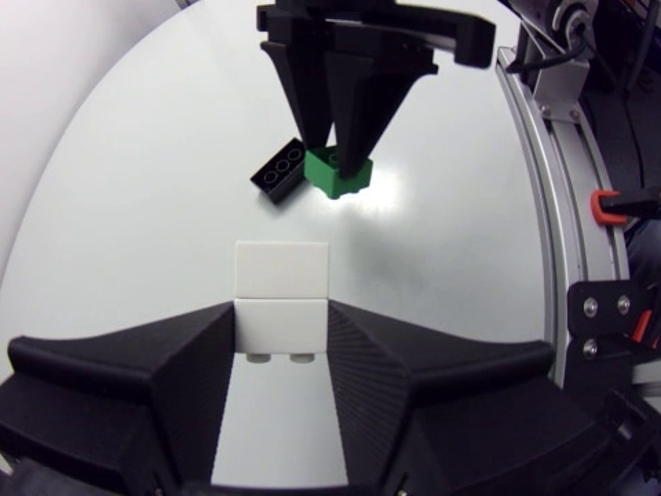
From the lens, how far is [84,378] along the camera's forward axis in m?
0.034

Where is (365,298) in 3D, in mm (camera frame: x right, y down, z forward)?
(29, 40, 249)

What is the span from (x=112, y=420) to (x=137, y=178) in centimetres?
42.2

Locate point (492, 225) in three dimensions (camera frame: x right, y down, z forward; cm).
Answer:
(14.3, -1.7, 24.8)

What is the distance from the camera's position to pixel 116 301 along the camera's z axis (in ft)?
0.972

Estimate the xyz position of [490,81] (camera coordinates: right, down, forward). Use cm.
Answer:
(20.1, -18.9, 30.1)

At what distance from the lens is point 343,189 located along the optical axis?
7.30 inches

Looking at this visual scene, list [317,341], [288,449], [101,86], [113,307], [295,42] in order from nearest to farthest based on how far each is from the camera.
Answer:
[317,341] → [295,42] → [288,449] → [113,307] → [101,86]

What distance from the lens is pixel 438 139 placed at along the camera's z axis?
28.7cm

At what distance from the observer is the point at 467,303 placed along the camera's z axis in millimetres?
230

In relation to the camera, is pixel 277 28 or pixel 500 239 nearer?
pixel 277 28

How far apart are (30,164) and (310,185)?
67.0cm

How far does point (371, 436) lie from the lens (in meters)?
0.058

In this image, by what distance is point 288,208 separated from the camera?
0.962 ft

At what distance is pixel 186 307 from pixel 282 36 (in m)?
0.249

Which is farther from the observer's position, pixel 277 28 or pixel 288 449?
pixel 288 449

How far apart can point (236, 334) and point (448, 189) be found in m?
0.232

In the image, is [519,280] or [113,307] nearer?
[519,280]

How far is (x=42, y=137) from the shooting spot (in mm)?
455

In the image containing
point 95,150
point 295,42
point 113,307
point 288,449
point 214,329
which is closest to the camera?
point 214,329

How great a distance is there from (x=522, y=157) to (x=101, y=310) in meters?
0.495

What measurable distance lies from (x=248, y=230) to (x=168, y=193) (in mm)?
132

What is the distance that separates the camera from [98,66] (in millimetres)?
572
